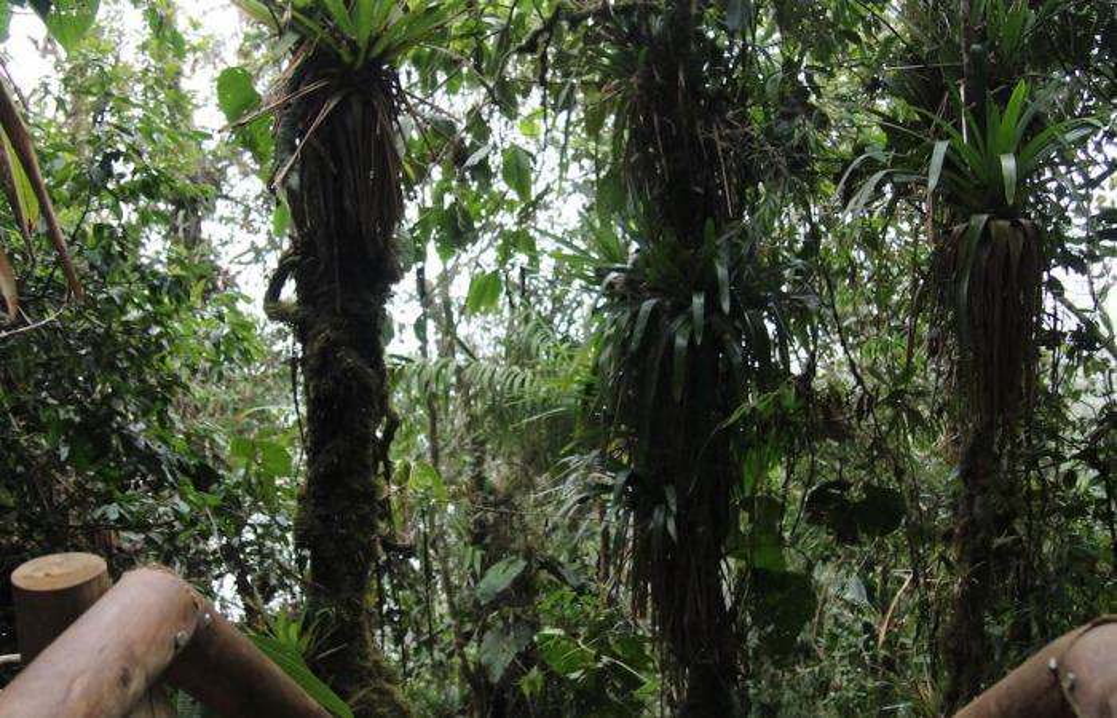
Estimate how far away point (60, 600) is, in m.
0.937
